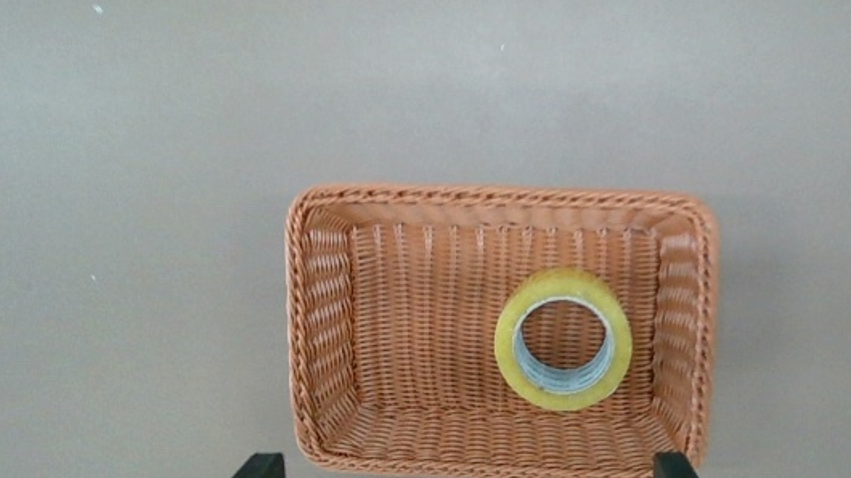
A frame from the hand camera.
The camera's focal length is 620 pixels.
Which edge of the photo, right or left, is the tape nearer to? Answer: right
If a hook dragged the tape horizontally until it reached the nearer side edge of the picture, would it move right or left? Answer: right
